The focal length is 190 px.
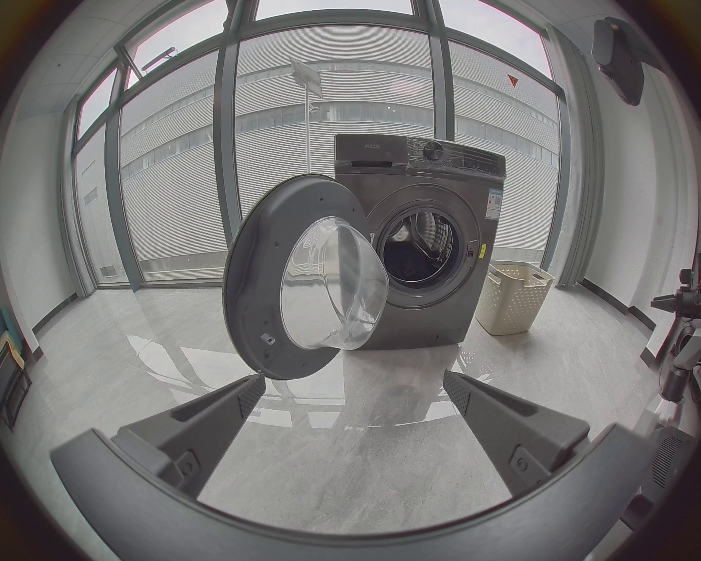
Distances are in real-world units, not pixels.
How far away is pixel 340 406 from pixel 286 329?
452mm

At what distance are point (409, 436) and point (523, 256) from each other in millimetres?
1933

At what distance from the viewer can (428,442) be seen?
0.45m

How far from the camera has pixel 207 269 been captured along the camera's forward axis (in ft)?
4.66

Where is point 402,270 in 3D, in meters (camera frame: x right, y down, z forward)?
(0.198, -0.038, 0.696)

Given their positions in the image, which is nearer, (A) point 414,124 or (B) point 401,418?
(B) point 401,418

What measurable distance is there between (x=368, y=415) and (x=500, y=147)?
181.6cm

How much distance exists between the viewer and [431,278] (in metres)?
0.70

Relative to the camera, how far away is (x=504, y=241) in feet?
4.46

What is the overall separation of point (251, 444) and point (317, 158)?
1480mm

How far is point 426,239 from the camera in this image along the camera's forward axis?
62.8 centimetres

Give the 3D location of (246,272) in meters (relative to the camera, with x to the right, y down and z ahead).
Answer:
(-0.143, -0.011, 0.244)

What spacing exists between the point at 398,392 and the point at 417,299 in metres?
0.36

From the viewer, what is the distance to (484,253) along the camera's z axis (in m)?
0.61

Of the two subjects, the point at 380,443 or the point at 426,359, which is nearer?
the point at 380,443

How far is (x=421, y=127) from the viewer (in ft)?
3.31

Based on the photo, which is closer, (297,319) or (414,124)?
(297,319)

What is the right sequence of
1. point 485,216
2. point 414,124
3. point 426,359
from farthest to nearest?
point 414,124, point 426,359, point 485,216

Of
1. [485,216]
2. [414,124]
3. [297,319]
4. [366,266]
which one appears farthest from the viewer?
[414,124]

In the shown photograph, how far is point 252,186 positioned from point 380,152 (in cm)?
108.5

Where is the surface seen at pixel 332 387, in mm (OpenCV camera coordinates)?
(-63, 405, 656)

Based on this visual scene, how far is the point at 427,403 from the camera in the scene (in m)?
0.57

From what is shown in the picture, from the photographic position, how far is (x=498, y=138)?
940 mm
